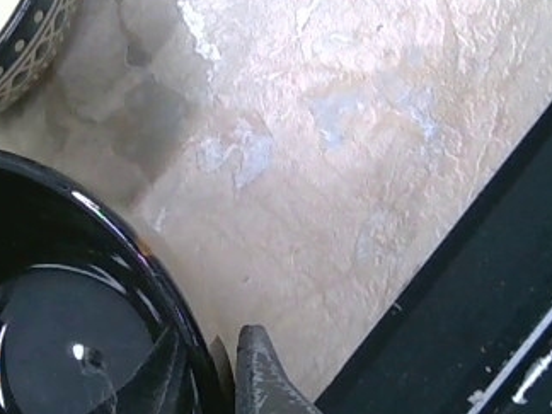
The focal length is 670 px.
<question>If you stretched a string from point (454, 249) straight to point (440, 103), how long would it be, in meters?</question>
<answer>0.041 m.</answer>
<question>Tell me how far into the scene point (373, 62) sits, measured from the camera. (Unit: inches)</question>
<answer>7.5 in.</answer>
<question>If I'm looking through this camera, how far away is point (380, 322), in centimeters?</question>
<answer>18.6 cm.</answer>
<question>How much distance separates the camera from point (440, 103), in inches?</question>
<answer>7.4 in.</answer>
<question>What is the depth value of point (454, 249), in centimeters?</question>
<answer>18.6 cm.</answer>
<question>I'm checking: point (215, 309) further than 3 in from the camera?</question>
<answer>Yes.</answer>
